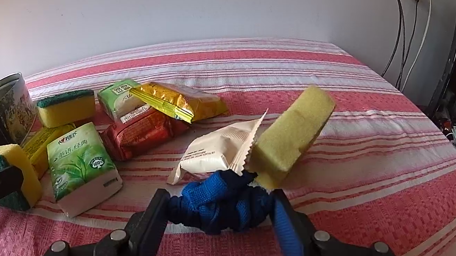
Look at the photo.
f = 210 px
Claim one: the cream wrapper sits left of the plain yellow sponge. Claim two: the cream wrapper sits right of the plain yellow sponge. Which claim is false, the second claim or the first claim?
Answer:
the second claim
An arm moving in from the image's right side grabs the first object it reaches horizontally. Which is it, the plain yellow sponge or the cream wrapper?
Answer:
the plain yellow sponge
